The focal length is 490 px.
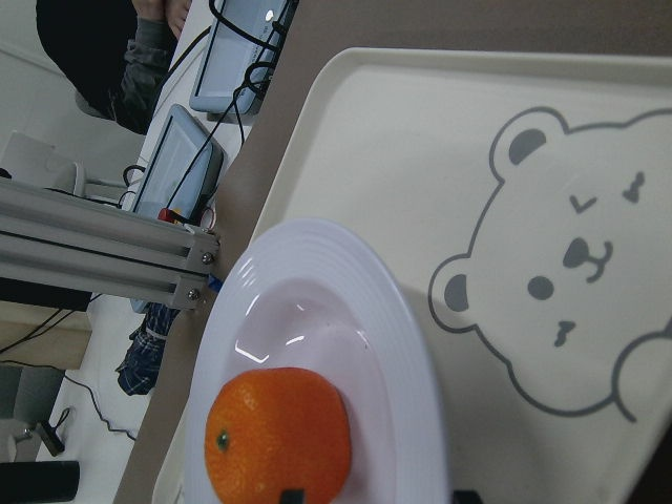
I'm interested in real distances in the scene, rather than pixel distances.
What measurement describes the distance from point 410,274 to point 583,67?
115 mm

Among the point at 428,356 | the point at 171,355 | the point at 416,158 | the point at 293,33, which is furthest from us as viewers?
the point at 171,355

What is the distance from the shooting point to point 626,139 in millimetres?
177

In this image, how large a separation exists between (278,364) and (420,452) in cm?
12.8

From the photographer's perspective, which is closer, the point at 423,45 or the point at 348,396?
the point at 348,396

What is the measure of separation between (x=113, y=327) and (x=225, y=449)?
0.819m

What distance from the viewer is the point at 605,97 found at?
18.6 centimetres

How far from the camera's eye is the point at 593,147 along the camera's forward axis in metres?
0.186

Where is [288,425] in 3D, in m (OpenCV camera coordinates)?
(-0.019, 0.067, 0.185)

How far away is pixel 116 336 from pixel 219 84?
19.59 inches

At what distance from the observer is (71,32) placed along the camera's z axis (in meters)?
1.136

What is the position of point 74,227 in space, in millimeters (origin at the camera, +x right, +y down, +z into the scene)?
(-187, -16, 345)

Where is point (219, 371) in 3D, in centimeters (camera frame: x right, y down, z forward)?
(-6.5, 6.7, 26.8)

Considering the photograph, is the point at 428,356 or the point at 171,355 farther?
the point at 171,355

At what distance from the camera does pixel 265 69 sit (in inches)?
19.87

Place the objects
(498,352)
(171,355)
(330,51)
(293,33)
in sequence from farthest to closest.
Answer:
(171,355) → (293,33) → (330,51) → (498,352)

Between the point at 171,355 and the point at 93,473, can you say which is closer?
the point at 171,355

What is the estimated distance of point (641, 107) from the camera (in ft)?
0.576

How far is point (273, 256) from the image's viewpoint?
0.233 metres

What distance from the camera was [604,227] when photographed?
6.94 inches

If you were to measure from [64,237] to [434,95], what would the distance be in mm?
268

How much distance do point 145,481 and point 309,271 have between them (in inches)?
12.47

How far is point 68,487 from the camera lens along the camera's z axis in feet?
2.811
